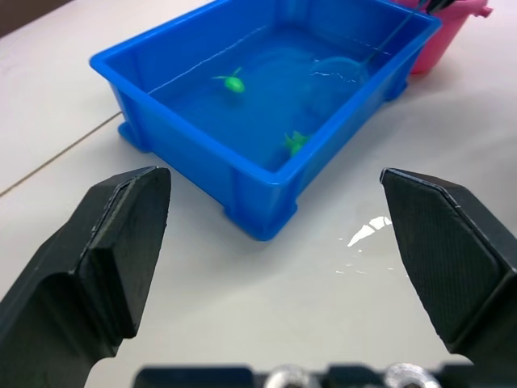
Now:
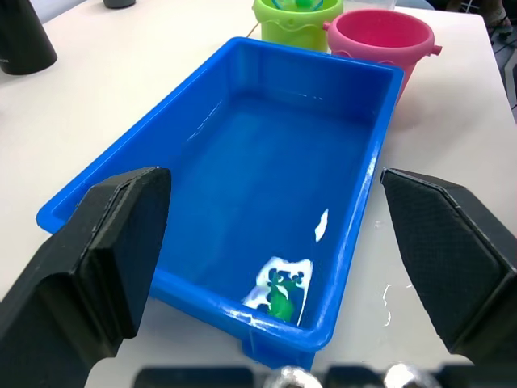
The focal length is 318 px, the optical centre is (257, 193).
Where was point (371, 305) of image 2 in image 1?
[348, 232]
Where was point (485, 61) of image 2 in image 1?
out of view
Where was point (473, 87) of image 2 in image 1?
out of view
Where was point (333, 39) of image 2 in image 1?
out of view
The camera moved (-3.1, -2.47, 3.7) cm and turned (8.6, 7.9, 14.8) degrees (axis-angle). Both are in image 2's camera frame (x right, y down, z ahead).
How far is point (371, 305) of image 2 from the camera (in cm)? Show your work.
Same point in image 1: (348, 232)
Lens distortion: small
Corrected for the turn = (348, 232) rotated by (-8.6, -7.9, -14.8) degrees = (317, 260)
Disparity in x = 317 − 371 = -54 px
Pixels from centre = 317 − 257 = 60 px
Depth = (focal length × move right − pixels from centre × move ahead) / disparity = (318 × (-3.1) − 60 × 3.7) / (-54) = (-985.8 − 222) / (-54) = -1207.8 / (-54) = 22.4 cm
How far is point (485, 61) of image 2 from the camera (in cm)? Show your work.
Same point in image 1: out of view, so can't triangulate
Estimated depth ≈ 48.9 cm
